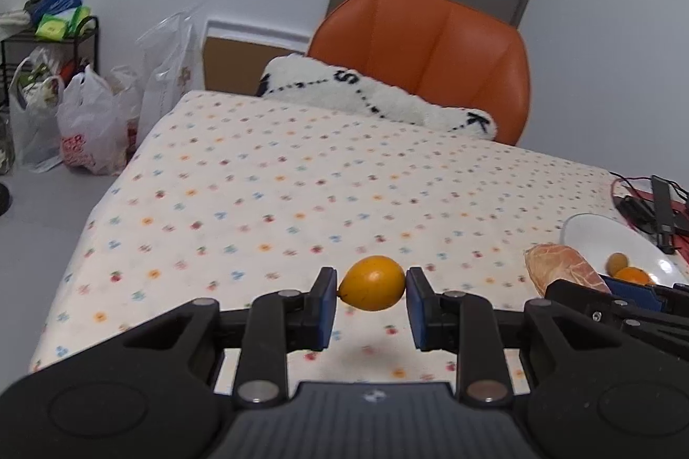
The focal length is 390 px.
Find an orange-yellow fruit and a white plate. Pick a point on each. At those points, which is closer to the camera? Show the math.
Orange-yellow fruit: at (373, 284), depth ≈ 15.3 cm
White plate: at (595, 237), depth ≈ 37.3 cm
Compare the depths: 15.3 < 37.3
Answer: orange-yellow fruit
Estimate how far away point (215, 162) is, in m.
0.33
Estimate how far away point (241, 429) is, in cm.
4.9
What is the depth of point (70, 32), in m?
1.13
